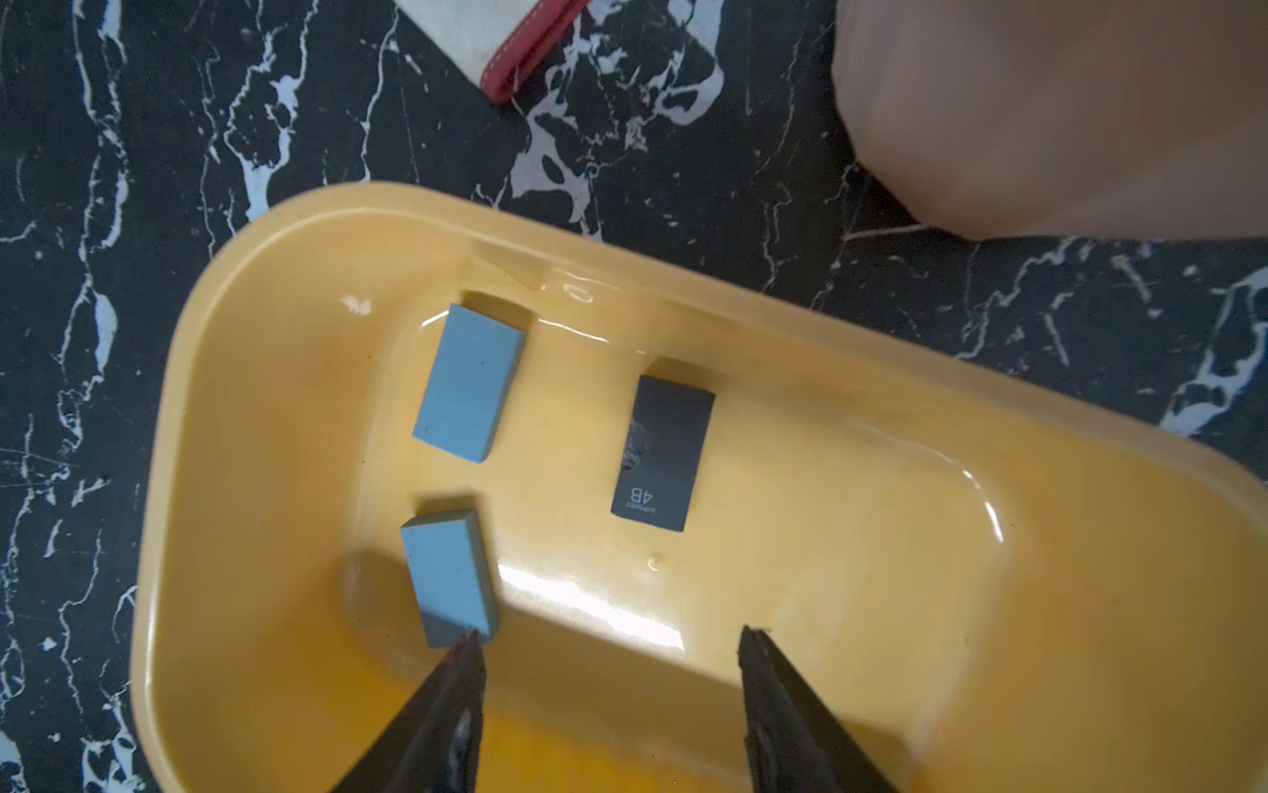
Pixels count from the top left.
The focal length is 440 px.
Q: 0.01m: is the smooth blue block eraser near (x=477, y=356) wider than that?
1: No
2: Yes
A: 2: Yes
